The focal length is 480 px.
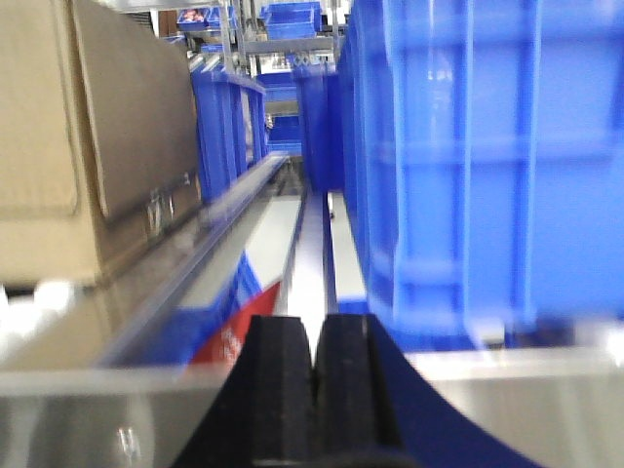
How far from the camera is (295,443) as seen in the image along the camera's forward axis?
0.071m

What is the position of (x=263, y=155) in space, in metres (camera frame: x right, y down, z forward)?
(-0.101, -0.131, 1.002)

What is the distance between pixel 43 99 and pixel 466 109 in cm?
25.0

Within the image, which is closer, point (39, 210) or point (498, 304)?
point (498, 304)

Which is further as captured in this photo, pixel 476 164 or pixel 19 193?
pixel 19 193

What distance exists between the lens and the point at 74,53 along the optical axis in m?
0.305

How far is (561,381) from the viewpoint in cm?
20.0

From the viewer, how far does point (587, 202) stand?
222 millimetres

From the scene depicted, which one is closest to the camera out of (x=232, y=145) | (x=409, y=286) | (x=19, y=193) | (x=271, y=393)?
(x=271, y=393)

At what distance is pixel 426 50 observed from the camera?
0.202 metres

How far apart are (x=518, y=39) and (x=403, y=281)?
0.116 metres

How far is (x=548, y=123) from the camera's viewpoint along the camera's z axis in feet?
0.696

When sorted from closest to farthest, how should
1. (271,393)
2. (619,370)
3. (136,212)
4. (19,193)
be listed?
(271,393)
(619,370)
(19,193)
(136,212)

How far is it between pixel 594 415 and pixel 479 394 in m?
0.050

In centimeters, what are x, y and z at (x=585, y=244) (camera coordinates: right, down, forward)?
(12.8, 1.2, 22.8)

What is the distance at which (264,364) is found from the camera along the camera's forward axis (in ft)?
0.302

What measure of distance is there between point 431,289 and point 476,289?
0.021 metres

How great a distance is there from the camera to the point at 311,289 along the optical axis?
33.1 centimetres

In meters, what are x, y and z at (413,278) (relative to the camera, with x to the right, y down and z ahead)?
(0.048, 0.028, 0.228)

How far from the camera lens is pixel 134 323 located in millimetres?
294

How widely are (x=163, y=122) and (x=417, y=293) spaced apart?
0.340 meters

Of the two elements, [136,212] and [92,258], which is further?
[136,212]

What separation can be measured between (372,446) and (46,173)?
0.987 ft
